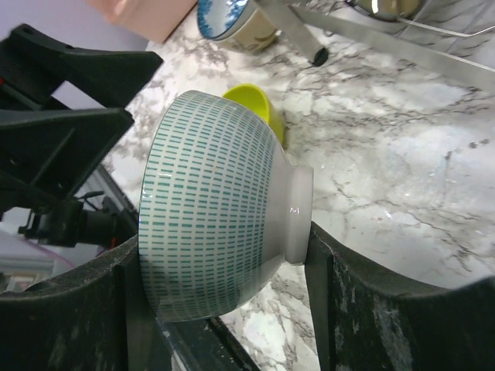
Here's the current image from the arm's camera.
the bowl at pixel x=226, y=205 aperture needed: 0.066 metres
